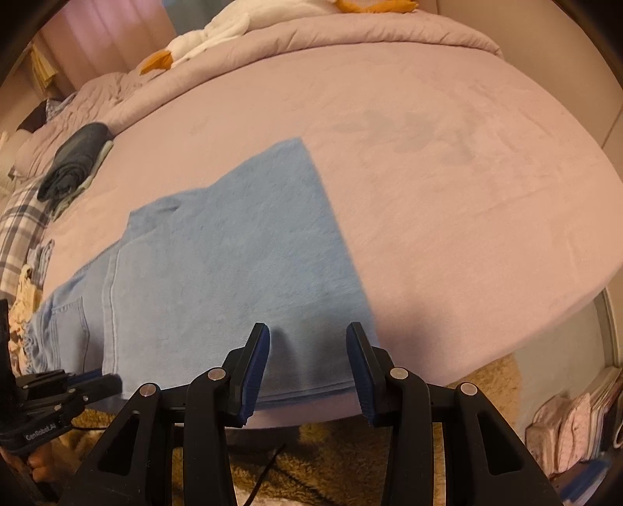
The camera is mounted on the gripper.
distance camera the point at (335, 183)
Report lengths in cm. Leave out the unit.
20.1
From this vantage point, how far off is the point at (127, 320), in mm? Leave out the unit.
166
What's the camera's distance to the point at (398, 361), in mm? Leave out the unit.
135
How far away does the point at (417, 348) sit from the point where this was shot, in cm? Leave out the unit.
13.5
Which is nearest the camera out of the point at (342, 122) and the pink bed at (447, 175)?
pink bed at (447, 175)
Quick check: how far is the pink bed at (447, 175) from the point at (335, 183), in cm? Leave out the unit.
10.5
